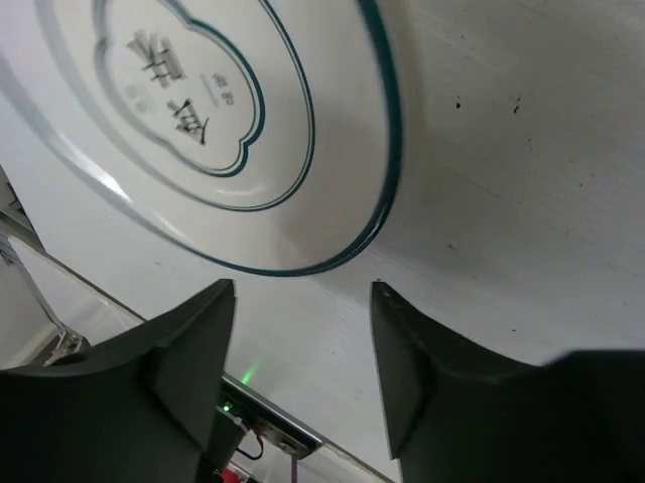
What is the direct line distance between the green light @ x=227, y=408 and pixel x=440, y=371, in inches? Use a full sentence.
Measured in 3D, the distance from the green light @ x=227, y=408 to pixel x=440, y=371 is 15.4 in.

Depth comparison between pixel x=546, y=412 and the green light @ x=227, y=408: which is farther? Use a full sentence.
Between pixel x=546, y=412 and the green light @ x=227, y=408, the greater distance from the camera belongs to the green light @ x=227, y=408.

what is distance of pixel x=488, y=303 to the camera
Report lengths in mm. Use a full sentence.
In camera coordinates, pixel x=488, y=303 has a depth of 159 mm.

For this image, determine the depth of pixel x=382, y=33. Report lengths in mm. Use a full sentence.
In camera coordinates, pixel x=382, y=33 has a depth of 109 mm.

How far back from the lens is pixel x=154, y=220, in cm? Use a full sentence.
Pixel x=154, y=220 sits 24.9 cm from the camera.

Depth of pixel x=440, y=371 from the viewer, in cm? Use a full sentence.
Pixel x=440, y=371 lies at roughly 6.5 cm from the camera.

